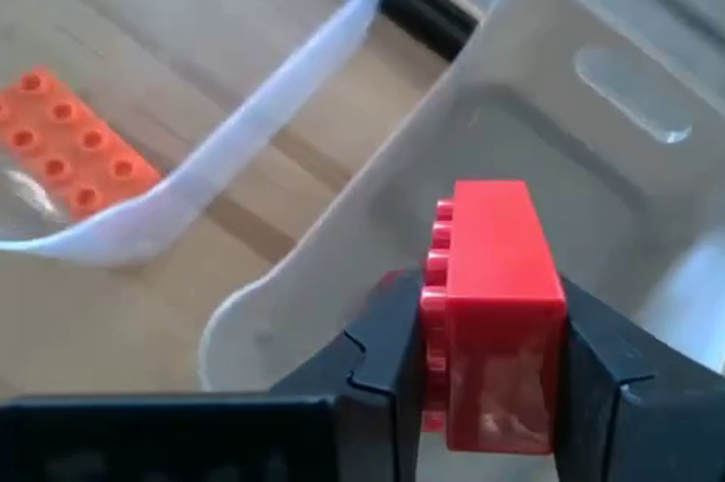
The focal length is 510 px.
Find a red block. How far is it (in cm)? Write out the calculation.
Position in the image: (492, 294)
Opposite edges: (423, 317), (565, 317)
Apparent size = 565 - 423 = 142 px
Actual size ≈ 2.3 cm
Distance = focal length × actual size / apparent size = 510 × 2.3 / 142 = 8.3 cm
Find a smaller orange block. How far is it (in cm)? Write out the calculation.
Position in the image: (36, 118)
Opposite edges: (35, 176), (94, 115)
Apparent size = √((94 - 35)² + (176 - 115)²) = 85 px
Actual size ≈ 3.1 cm
Distance = focal length × actual size / apparent size = 510 × 3.1 / 85 = 18.6 cm
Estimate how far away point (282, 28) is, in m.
0.257
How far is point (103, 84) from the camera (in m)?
0.227
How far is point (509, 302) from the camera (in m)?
0.081
